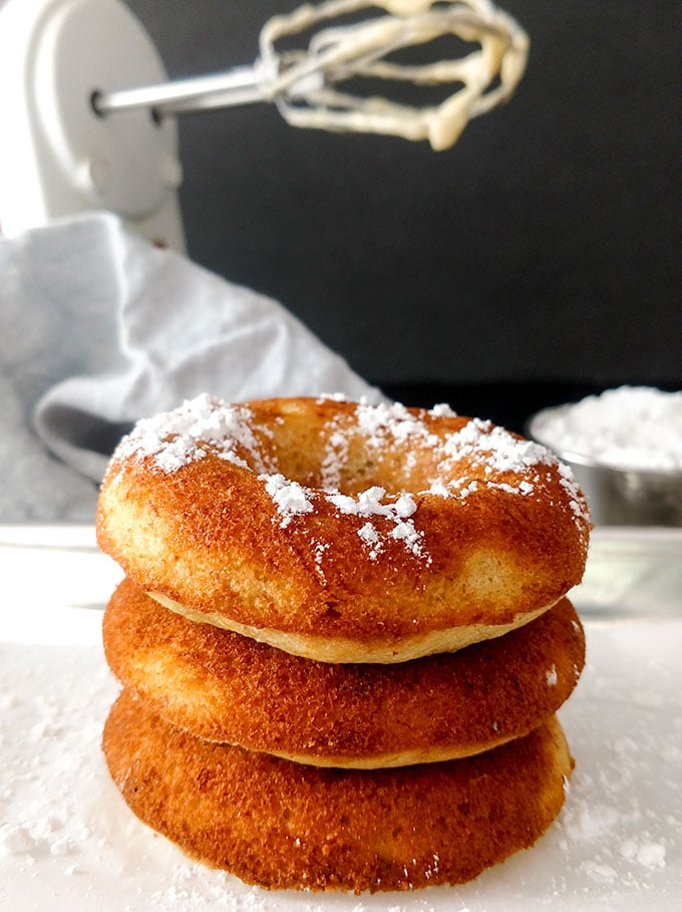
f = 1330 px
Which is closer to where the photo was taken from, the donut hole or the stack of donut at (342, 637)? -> The stack of donut
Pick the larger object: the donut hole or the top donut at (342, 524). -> The top donut
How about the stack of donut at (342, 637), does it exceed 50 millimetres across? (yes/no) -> Yes
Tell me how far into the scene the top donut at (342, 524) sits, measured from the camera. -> 204 millimetres
